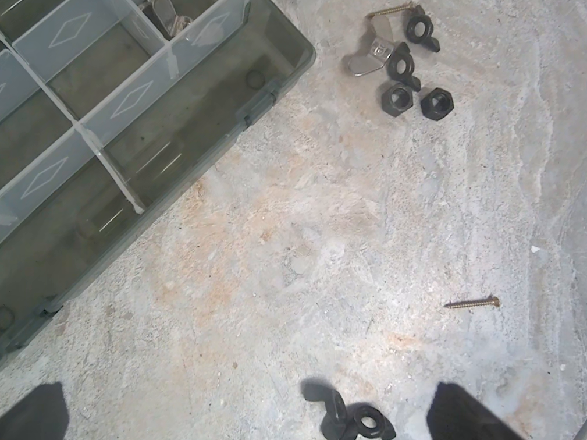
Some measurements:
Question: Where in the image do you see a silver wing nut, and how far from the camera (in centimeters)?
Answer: column 163, row 13, 28.8 cm

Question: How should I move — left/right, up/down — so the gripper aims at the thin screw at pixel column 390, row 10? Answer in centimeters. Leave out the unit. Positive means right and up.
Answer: 12.4, 6.0

